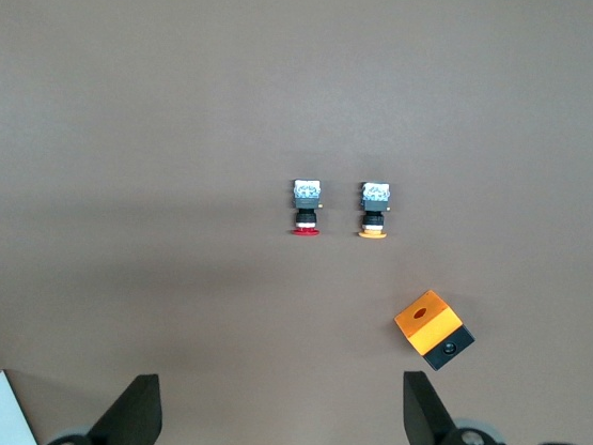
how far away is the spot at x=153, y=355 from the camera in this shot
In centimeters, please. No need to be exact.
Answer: ~62 cm
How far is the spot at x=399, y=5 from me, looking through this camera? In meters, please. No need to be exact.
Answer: ~0.55 m
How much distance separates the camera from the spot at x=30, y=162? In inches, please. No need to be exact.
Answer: ~23 in
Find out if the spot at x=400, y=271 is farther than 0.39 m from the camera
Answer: Yes
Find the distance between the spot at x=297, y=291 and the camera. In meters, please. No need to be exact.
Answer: ~0.61 m
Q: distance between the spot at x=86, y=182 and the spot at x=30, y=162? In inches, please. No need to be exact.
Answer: ~3 in
